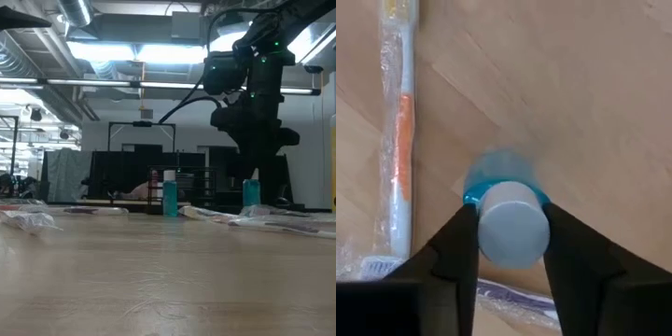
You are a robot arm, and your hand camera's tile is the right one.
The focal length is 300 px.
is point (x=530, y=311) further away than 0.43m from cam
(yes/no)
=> no
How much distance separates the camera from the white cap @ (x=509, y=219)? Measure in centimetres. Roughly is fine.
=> 9cm
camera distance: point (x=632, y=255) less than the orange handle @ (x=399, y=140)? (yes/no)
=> yes
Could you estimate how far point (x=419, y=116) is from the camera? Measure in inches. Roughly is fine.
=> 7in
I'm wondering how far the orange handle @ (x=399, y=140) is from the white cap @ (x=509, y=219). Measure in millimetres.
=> 107mm
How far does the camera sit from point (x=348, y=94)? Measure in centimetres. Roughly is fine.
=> 16cm
